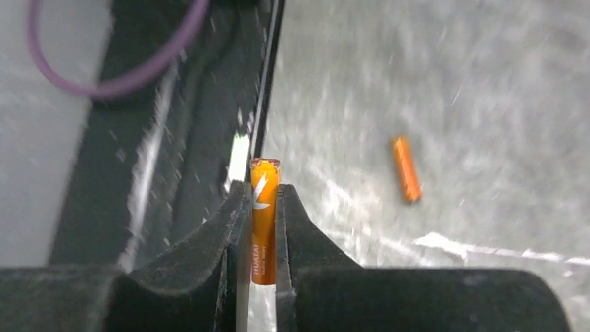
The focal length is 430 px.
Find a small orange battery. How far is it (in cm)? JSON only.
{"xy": [406, 168], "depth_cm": 27.3}
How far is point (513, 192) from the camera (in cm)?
27.2
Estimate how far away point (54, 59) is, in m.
0.316
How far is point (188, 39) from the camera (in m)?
0.315
